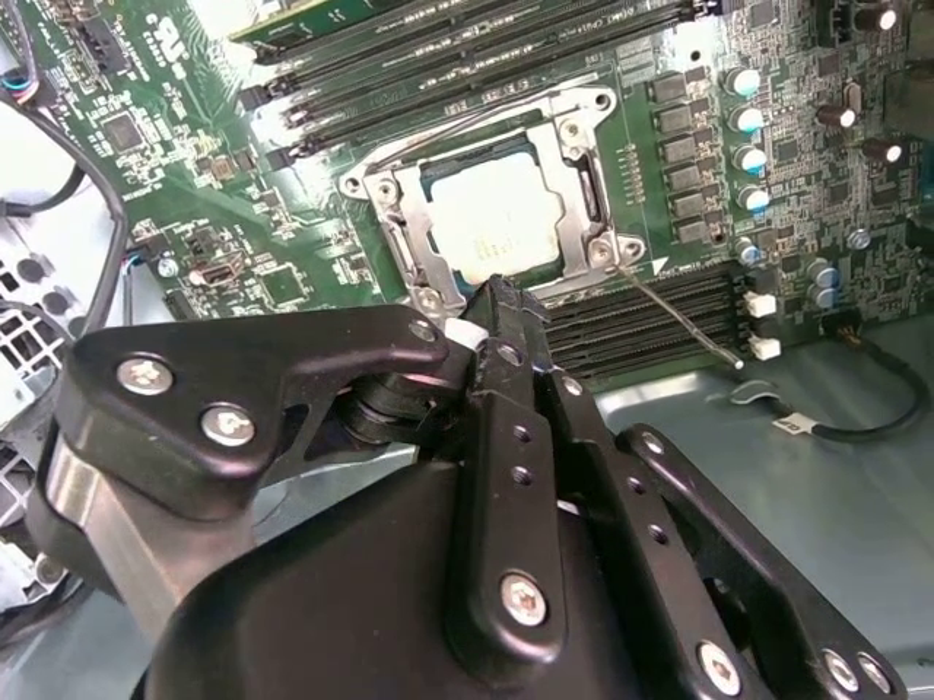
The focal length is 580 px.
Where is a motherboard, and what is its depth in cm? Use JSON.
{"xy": [323, 153], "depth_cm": 21.1}
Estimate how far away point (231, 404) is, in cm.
7.2
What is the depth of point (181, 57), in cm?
19.7
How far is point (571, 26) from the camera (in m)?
0.185
